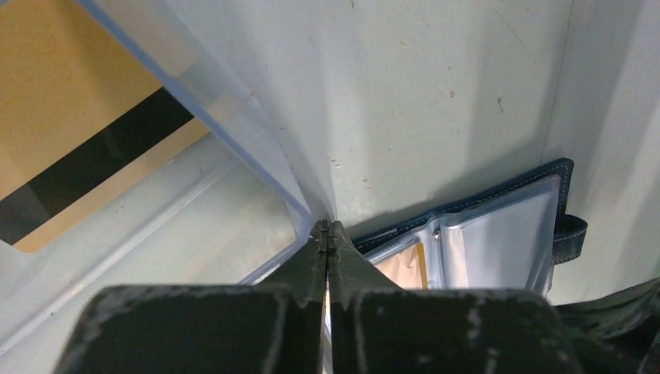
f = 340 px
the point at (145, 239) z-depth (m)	0.13
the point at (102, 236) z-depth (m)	0.12
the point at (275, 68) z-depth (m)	0.11
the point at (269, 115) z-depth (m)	0.12
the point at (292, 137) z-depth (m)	0.13
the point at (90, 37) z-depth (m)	0.09
